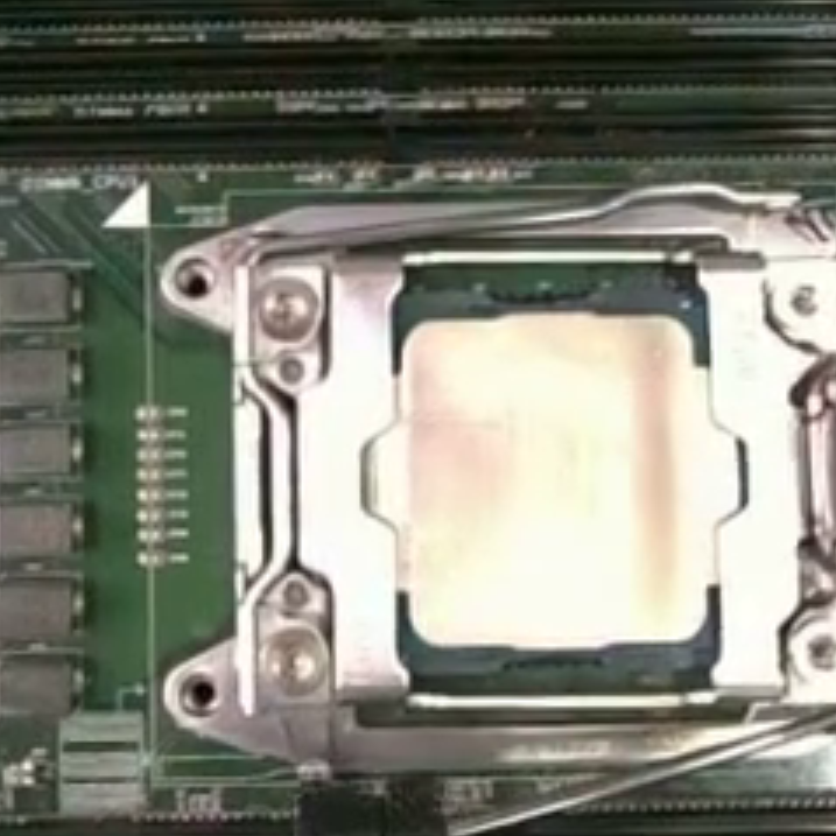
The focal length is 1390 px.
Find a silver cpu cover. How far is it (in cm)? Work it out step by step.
Position in the image: (554, 522)
Edge pixels: (524, 205), (553, 764)
Apparent size = sqrt((553 - 524)^2 + (764 - 205)^2) = 560 px
Actual size: about 7.4 cm
Depth = focal length * actual size / apparent size = 1390 * 7.4 / 560 = 18.4 cm
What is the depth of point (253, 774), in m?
0.18
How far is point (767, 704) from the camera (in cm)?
18.1
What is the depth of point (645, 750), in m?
0.18
